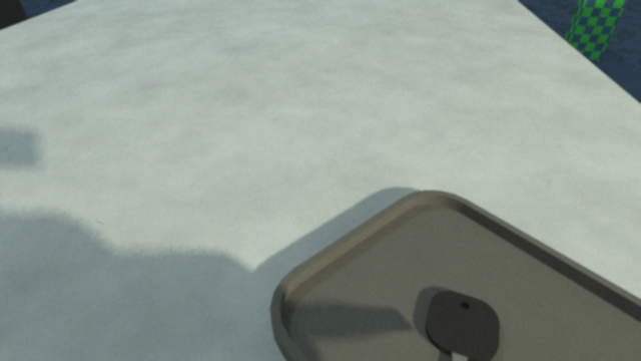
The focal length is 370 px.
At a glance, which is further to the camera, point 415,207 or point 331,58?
point 331,58

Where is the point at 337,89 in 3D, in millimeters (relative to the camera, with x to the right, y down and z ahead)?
(15, -84, 339)

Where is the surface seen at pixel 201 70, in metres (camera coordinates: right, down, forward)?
(-0.123, -0.114, 0.380)

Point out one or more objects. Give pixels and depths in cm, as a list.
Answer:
- key (463,327): 14.9 cm

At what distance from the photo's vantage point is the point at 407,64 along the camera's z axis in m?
0.38

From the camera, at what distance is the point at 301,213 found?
0.21 meters

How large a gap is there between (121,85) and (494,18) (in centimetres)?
47.6

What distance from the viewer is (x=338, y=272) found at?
17.5cm

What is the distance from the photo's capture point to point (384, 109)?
12.07 inches

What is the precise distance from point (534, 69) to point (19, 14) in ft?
8.84

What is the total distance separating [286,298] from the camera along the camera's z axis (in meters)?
0.16

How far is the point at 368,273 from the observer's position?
0.17 metres

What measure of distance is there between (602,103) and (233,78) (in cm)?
32.9

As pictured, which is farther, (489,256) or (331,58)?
(331,58)

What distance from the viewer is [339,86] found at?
34.3 centimetres

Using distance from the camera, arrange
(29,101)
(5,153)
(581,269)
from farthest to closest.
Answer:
(29,101)
(5,153)
(581,269)

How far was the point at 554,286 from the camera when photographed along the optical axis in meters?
0.17

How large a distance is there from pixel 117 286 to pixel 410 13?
51.5 cm
